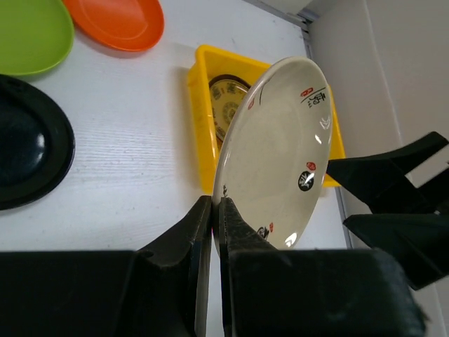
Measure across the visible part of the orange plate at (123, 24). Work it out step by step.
Physical size ~ 13.0 cm
Opposite edges: (78, 25), (163, 25)
Size in the image = 163 - 78 = 85 px
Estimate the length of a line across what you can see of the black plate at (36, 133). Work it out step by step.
Physical size ~ 12.8 cm
Opposite edges: (37, 89), (37, 199)
Size in the image = 199 - 89 = 110 px
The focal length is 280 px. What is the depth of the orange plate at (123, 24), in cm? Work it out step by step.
Depth = focal length * physical size / size in the image = 280 * 13.0 / 85 = 42.8 cm
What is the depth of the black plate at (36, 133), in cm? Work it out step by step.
Depth = focal length * physical size / size in the image = 280 * 12.8 / 110 = 32.6 cm
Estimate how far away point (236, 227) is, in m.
0.10
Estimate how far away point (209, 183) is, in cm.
42.1
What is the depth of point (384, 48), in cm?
65.0
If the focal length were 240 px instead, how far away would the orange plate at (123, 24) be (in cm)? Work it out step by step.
Depth = focal length * physical size / size in the image = 240 * 13.0 / 85 = 36.7 cm
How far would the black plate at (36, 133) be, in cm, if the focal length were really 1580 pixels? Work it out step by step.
Depth = focal length * physical size / size in the image = 1580 * 12.8 / 110 = 183.9 cm
